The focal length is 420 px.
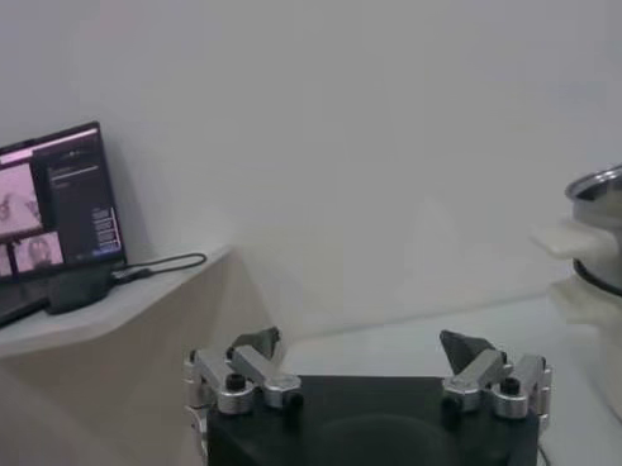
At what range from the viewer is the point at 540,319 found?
583mm

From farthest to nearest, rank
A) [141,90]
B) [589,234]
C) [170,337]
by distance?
[170,337] → [141,90] → [589,234]

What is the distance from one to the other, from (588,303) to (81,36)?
2.813ft

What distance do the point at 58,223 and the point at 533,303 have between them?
82.7 centimetres

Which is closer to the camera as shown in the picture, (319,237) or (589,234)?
(589,234)

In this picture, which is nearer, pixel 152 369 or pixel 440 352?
pixel 440 352

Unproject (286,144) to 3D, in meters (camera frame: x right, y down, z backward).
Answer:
(-0.039, -0.148, -0.710)

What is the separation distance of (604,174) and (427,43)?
1.122ft

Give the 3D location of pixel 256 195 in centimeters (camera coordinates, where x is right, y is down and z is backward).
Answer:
(-9.3, -6.5, -74.0)

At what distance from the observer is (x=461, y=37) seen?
0.62 metres

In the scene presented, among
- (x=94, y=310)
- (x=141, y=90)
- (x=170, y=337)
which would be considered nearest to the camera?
(x=94, y=310)

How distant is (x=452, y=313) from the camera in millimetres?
687

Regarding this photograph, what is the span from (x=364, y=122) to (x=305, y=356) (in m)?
0.40

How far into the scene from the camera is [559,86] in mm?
602

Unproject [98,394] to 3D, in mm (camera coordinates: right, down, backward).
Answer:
(-437, 333, -891)

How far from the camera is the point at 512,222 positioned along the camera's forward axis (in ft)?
2.14

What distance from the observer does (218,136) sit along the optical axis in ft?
2.41

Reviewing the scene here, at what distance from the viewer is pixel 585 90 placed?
595 mm

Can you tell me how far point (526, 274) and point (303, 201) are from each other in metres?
0.39

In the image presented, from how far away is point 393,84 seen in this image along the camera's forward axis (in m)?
0.65

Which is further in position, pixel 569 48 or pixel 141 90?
pixel 141 90

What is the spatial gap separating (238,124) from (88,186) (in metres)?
0.29

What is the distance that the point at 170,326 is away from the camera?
82.7 cm
